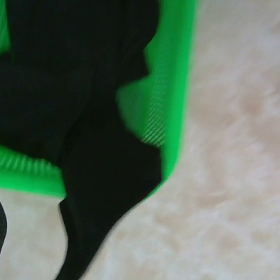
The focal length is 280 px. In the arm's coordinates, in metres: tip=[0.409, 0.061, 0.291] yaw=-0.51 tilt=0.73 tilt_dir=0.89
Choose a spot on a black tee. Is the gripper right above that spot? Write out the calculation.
Black tee: at (75, 82)
Where the gripper would land: (109, 195)
Error right in the picture ≈ -0.046 m
Error up in the picture ≈ 0.124 m
Picture right, in the arm's axes = (cos(yaw), sin(yaw)) = (cos(-0.51), sin(-0.51)) = (0.873, -0.488)
Picture up, in the arm's axes = (-sin(yaw), cos(yaw)) = (0.488, 0.873)
Move = error right × picture right + error up × picture up = -0.046 × (0.873, -0.488) + 0.124 × (0.488, 0.873) = (0.020, 0.131) m
Target = tip + move = (0.409, 0.061) + (0.020, 0.131) = (0.429, 0.192) m
Length of the move = √(0.020² + 0.131²) = 0.133 m
Lined up (within 0.02 m)? 0.133 ≥ 0.02, so no
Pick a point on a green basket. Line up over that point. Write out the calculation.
Green basket: at (183, 47)
Where the gripper would land: (109, 195)
Error right in the picture ≈ 0.069 m
Error up in the picture ≈ 0.158 m
Picture right, in the arm's axes = (cos(yaw), sin(yaw)) = (cos(-0.51), sin(-0.51)) = (0.873, -0.488)
Picture up, in the arm's axes = (-sin(yaw), cos(yaw)) = (0.488, 0.873)
Move = error right × picture right + error up × picture up = 0.069 × (0.873, -0.488) + 0.158 × (0.488, 0.873) = (0.137, 0.104) m
Target = tip + move = (0.409, 0.061) + (0.137, 0.104) = (0.546, 0.165) m
Length of the move = √(0.137² + 0.104²) = 0.172 m
Lined up already (within 0.02 m)? 0.172 ≥ 0.02, so no
